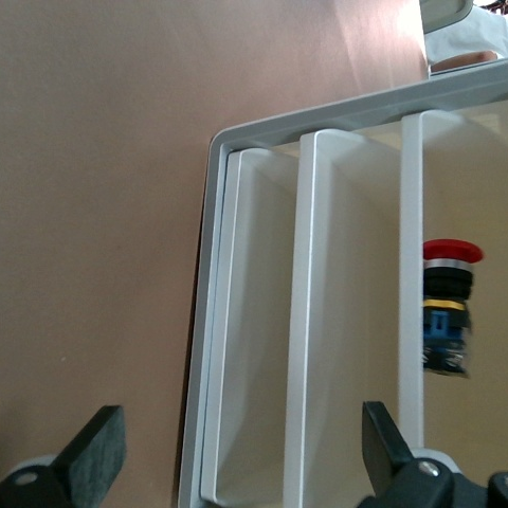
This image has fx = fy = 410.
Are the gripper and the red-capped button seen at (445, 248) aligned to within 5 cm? no
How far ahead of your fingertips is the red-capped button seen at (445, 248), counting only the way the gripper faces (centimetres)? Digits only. 8.5
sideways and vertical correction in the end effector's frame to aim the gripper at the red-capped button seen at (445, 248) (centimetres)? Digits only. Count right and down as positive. [11.4, -6.1]
